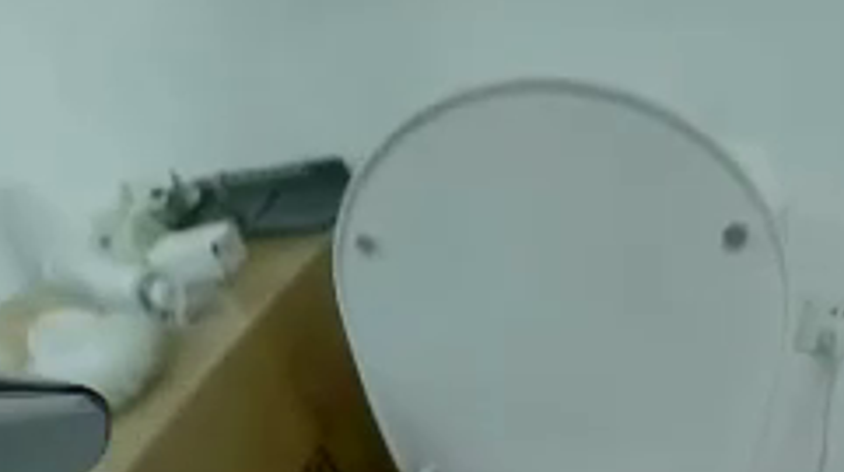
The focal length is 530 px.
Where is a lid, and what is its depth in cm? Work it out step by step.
Location: (569, 284)
Opposite edges: (338, 262), (779, 317)
Apparent size = √((779 − 338)² + (317 − 262)²) = 444 px
Physical size ≈ 36.0 cm
Distance from the camera = focal length × physical size / apparent size = 530 × 36.0 / 444 = 43.0 cm
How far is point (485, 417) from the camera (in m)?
0.491
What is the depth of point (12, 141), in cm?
100.8
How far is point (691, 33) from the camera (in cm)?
46.8
